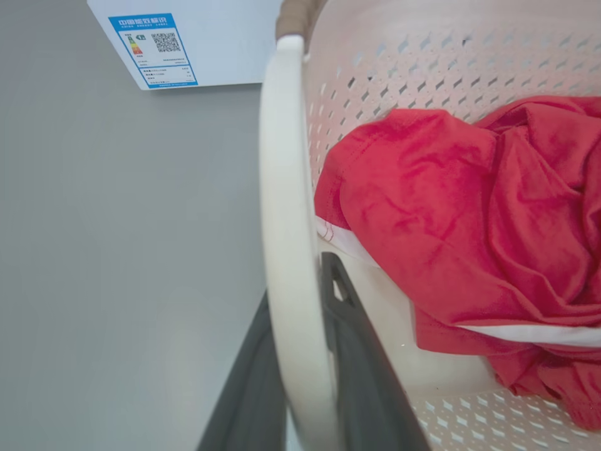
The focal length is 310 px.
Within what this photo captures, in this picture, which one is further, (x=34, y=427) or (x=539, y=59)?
(x=34, y=427)

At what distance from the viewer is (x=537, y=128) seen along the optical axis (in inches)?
7.66

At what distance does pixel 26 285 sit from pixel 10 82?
0.29 metres

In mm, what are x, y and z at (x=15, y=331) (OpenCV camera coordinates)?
(-313, 116, 337)

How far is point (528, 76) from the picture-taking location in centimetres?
20.3

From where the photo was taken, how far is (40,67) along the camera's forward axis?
0.43 m

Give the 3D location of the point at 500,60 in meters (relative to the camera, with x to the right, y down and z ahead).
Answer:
(0.131, -0.109, 0.197)

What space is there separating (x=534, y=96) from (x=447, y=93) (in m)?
0.06

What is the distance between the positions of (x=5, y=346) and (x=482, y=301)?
1.526ft

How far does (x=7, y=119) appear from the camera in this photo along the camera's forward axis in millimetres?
411

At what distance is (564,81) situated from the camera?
8.00 inches

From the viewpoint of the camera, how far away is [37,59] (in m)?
0.44

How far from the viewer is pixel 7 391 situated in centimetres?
31.9

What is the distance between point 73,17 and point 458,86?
55.1 centimetres

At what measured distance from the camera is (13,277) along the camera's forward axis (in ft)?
1.16

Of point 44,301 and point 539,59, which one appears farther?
point 44,301

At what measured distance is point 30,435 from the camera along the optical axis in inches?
12.05

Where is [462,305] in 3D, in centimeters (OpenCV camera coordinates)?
(9.7, 4.8, 17.8)

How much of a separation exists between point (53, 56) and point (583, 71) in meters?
0.60

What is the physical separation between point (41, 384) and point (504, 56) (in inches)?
19.78
